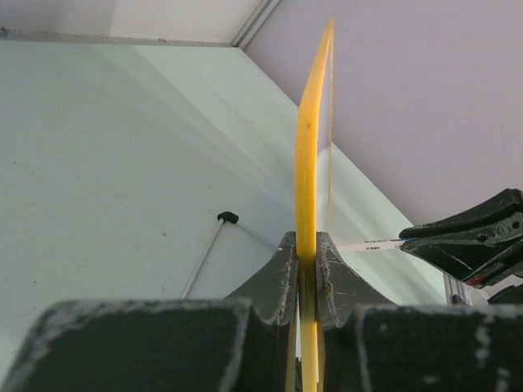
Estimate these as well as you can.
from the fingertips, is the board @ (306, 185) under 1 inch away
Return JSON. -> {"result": false}
